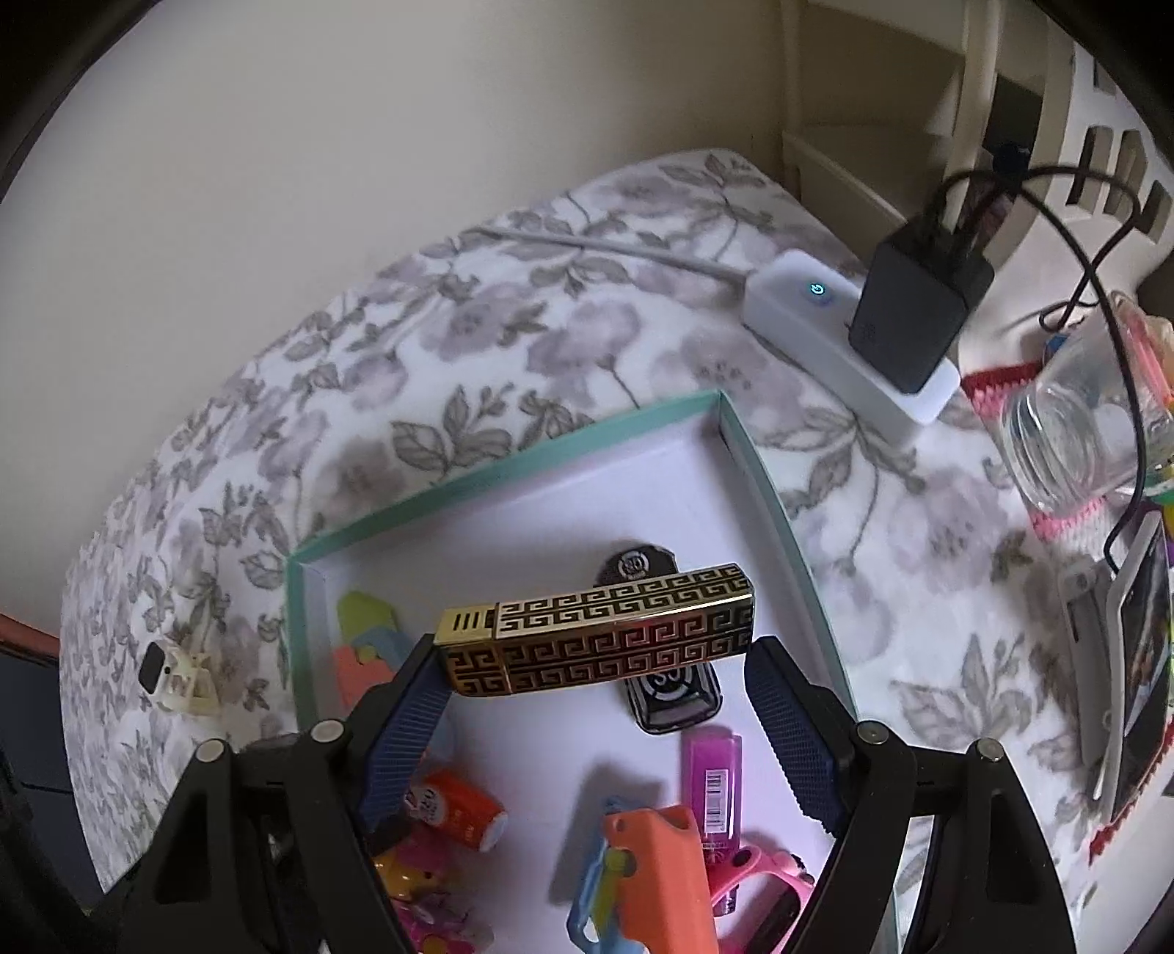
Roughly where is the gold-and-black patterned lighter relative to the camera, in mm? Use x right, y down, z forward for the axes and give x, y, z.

11, 26, 104

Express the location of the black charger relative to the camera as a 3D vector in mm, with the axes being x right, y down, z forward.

113, -80, 110

